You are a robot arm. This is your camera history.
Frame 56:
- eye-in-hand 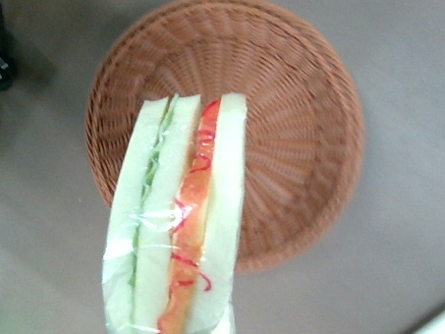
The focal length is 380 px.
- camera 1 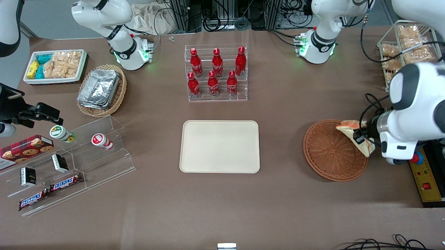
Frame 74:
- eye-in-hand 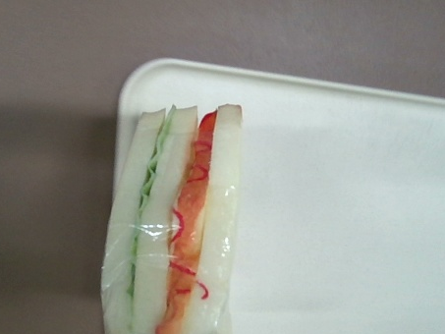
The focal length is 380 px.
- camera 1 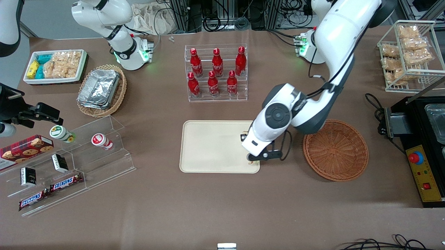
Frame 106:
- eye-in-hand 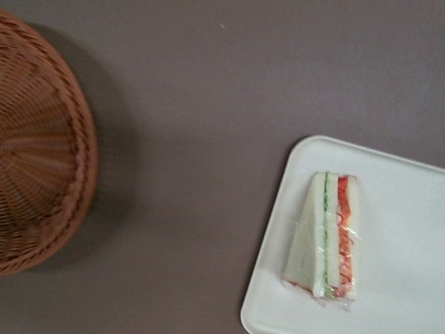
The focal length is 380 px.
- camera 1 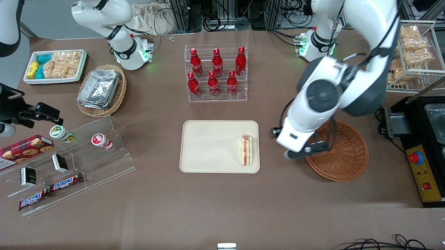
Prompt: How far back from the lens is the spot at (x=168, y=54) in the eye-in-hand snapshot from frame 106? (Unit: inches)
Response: about 16.9 inches

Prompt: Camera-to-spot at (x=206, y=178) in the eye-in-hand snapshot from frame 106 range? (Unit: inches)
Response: about 17.7 inches

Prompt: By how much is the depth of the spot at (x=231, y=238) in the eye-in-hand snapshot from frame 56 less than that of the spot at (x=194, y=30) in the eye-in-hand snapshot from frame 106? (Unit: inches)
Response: 11.4 inches

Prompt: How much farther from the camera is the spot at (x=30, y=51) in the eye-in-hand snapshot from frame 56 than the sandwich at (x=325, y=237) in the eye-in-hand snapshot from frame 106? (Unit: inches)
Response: 2.7 inches

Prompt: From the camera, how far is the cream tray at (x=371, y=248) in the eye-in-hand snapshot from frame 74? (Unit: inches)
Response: about 12.6 inches

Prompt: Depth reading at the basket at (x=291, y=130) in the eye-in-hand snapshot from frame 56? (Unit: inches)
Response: about 16.5 inches

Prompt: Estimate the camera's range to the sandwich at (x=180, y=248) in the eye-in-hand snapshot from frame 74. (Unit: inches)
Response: about 5.1 inches

